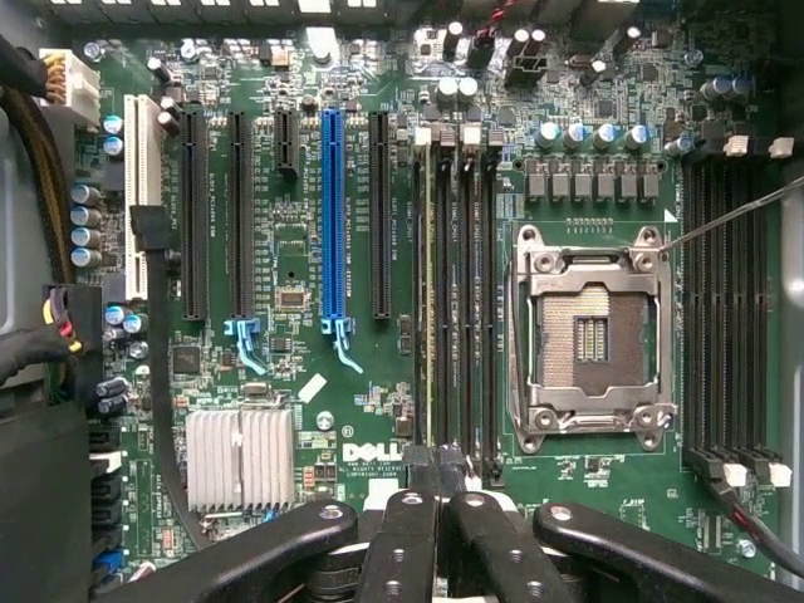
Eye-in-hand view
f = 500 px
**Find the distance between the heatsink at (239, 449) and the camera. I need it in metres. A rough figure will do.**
0.21 metres

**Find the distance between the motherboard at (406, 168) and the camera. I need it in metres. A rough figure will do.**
0.22 metres

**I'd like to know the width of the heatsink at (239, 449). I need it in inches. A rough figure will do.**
2 inches

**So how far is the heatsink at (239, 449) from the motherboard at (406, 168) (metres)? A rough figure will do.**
0.14 metres

